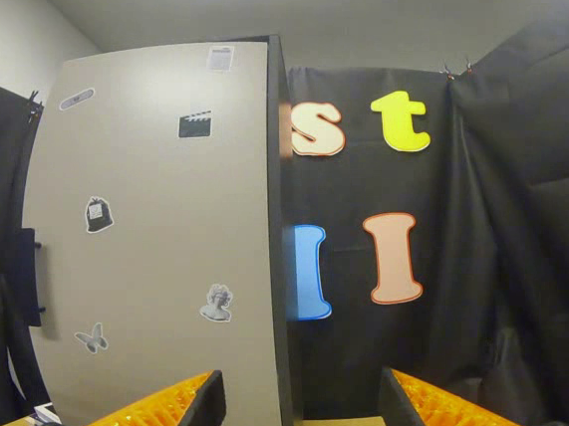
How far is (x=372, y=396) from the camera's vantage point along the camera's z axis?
2.671 ft

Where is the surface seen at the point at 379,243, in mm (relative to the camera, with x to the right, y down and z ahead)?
(287, 102, 933)

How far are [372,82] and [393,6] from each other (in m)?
1.012

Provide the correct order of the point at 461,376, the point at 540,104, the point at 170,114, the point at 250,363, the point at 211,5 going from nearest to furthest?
the point at 250,363
the point at 170,114
the point at 540,104
the point at 461,376
the point at 211,5

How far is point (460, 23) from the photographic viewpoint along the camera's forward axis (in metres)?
1.400

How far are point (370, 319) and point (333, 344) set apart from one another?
141mm

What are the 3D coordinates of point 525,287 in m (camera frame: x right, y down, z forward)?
(0.651, 0.213, 0.661)

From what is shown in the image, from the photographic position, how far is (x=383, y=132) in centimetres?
102.2

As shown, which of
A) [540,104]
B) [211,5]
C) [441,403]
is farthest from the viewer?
[211,5]

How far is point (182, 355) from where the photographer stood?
1.182ft

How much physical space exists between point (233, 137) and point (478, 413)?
40.9 centimetres

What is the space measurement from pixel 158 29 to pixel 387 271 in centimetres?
235.8

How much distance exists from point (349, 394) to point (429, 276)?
49.5cm

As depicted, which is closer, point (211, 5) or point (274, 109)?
point (274, 109)

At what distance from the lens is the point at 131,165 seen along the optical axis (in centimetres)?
40.6

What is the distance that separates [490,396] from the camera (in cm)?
66.1

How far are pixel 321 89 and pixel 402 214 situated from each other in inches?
23.34

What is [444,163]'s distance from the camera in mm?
972

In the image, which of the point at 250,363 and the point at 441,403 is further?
the point at 250,363

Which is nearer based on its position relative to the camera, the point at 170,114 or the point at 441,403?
the point at 441,403

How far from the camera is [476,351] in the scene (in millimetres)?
765

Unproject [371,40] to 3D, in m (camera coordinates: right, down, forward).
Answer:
(0.400, -0.970, 1.306)

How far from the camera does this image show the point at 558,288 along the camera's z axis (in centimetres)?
53.9
